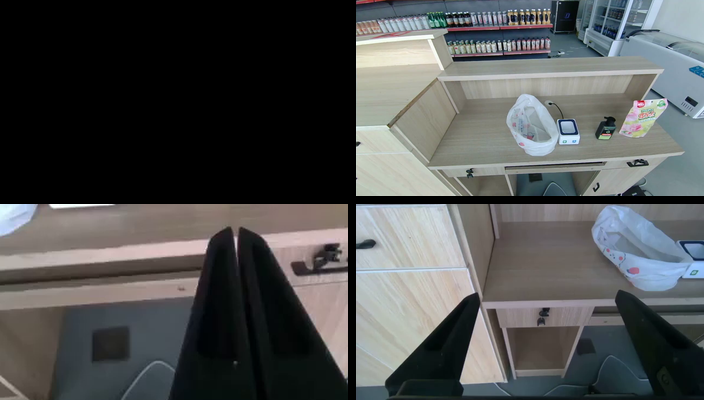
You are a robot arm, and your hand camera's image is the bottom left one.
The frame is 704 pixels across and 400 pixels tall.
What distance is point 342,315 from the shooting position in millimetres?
733

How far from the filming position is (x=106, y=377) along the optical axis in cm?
116.4

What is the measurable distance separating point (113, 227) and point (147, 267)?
8.9cm

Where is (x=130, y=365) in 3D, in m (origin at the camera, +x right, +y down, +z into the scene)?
(-0.125, 0.184, 1.173)

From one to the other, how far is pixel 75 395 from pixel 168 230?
0.783 meters

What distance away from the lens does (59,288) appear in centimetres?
60.7

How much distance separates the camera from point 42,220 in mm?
545

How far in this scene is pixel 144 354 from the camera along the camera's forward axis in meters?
1.183

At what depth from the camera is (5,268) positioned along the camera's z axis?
0.535 metres

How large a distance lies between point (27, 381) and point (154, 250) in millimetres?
723

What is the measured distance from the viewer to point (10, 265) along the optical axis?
1.744 feet

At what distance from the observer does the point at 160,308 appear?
1257mm

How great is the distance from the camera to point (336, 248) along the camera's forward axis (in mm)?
530

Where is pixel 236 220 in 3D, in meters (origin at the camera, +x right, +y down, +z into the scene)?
(0.086, -0.112, 0.511)

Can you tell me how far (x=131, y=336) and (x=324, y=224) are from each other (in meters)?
0.817

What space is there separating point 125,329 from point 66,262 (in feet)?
2.345

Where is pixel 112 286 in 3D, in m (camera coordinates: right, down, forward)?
(-0.093, -0.025, 0.600)

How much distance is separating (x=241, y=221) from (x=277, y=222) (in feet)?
0.162
